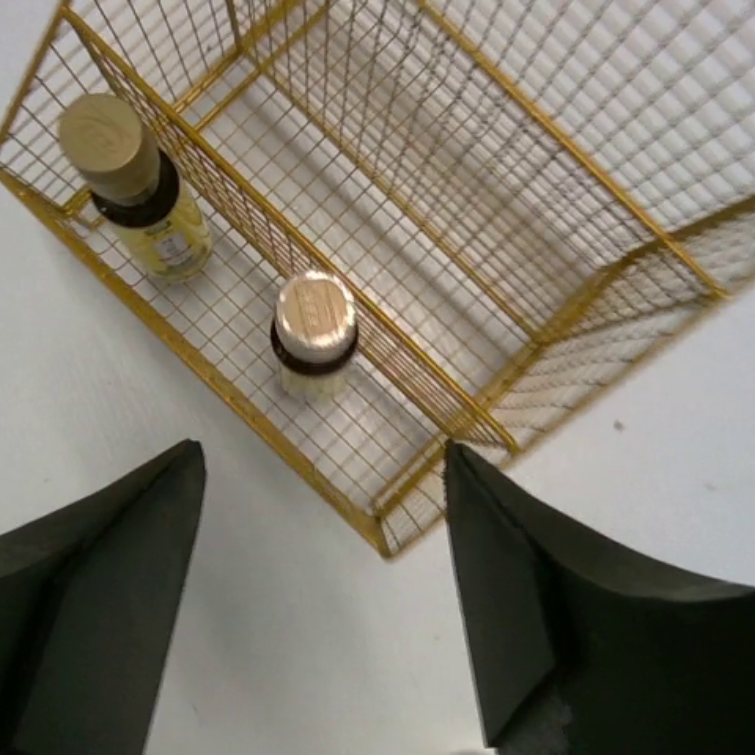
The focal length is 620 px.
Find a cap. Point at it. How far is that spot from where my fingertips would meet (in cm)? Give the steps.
Where the fingertips would meet: at (323, 455), depth ~ 14.9 cm
Cap: at (106, 140), depth ~ 20.6 cm
Forward = object depth - fingertip depth = 20.6 - 14.9 = 5.7 cm
Right of the fingertips ~ -7.6 cm
Down from the fingertips ~ -9.9 cm
Distance = sqrt(forward**2 + right**2 + down**2) = sqrt(5.7**2 + (-7.6)**2 + (-9.9)**2) = 13.7 cm
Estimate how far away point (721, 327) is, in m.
0.408
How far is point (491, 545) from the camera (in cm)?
10.8
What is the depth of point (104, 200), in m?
0.243
